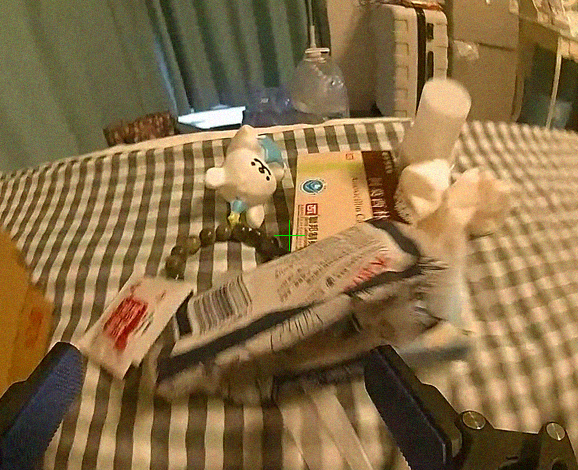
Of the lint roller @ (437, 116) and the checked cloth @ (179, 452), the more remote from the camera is the lint roller.
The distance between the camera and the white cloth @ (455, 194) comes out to 8.0 inches.
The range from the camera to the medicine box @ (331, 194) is 9.0 inches.
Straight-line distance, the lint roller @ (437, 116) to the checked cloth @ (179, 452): 9.3 inches.
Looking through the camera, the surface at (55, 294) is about 8.4 inches away.
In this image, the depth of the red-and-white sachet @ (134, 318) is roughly 7.6 inches.
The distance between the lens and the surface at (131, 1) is 50.3 inches.
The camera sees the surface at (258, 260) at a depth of 9.0 inches.
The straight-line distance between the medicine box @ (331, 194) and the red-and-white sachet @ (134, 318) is 5.9 inches.
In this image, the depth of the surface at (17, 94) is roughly 25.5 inches.
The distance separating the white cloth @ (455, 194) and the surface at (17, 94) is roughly 38.6 inches.
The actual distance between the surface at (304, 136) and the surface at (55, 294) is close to 10.0 inches.
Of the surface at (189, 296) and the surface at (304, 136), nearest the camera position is the surface at (189, 296).
